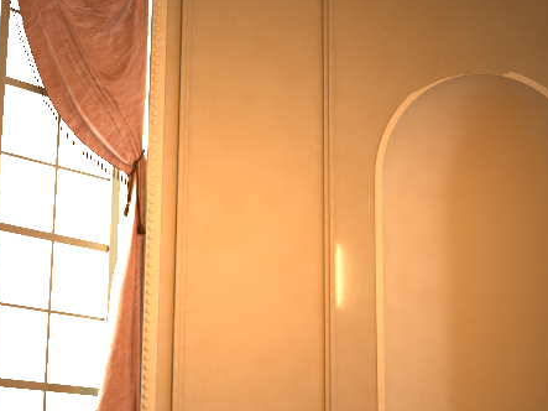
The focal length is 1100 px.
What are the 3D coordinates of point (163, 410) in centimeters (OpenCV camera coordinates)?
(-45, 83, 440)

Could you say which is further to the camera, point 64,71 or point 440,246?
point 440,246

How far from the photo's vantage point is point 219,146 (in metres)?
4.77

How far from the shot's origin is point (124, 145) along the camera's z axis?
4.62 m

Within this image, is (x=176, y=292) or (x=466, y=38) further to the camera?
(x=466, y=38)

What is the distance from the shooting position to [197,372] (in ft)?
14.7

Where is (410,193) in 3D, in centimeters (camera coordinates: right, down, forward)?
(64, -5, 526)

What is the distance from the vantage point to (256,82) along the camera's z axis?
16.1 feet

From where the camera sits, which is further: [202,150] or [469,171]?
[469,171]

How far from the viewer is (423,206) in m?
5.29

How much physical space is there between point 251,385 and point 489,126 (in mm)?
1748

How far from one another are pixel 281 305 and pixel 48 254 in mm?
1003

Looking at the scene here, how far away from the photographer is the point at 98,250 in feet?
15.3

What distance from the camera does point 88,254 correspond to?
464 centimetres

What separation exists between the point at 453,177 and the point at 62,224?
193 cm

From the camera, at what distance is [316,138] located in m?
4.90

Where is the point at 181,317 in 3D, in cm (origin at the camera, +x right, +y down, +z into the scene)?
(-38, 46, 450)

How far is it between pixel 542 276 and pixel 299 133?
1316mm

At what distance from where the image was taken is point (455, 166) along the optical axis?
536 cm

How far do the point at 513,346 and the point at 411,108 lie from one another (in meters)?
1.20

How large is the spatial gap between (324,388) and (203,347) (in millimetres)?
544
